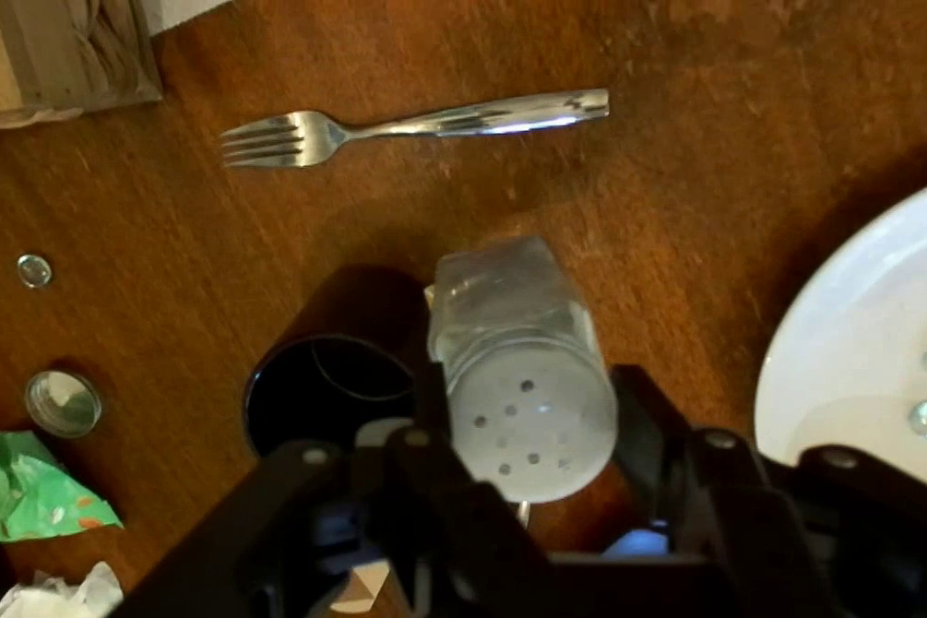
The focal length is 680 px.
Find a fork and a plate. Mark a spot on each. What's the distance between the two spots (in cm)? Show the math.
Fork: pixel (295, 139), depth ≈ 32.6 cm
Plate: pixel (894, 298), depth ≈ 31.5 cm
Gap in the image plane ≈ 29.0 cm
Depth gap = 32.6 − 31.5 = 1.1 cm
Distance = √(gap in the image plane² + depth gap²) = √(29.0² + 1.1²) = 29.0 cm
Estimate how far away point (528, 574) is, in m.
0.084
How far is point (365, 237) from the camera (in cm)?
34.4
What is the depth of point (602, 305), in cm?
34.2
